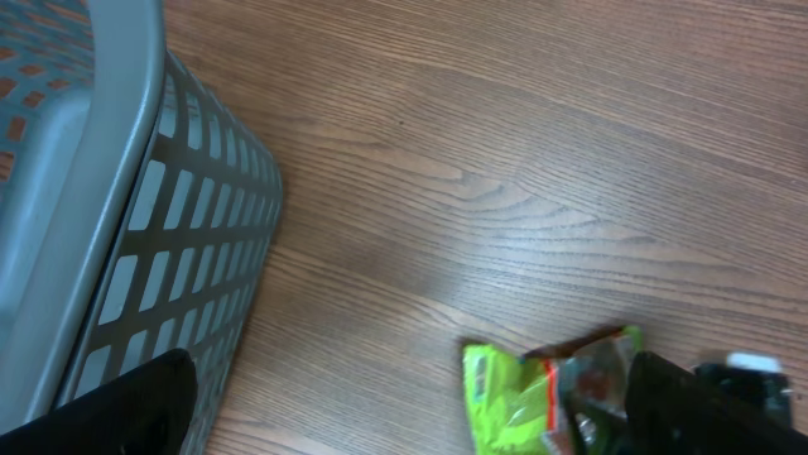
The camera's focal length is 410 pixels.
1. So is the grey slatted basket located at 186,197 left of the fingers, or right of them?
Left.
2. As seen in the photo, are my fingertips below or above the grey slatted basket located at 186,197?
Below.
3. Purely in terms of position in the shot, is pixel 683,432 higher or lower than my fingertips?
Lower.
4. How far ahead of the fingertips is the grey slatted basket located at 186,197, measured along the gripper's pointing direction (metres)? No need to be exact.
0.10 metres.
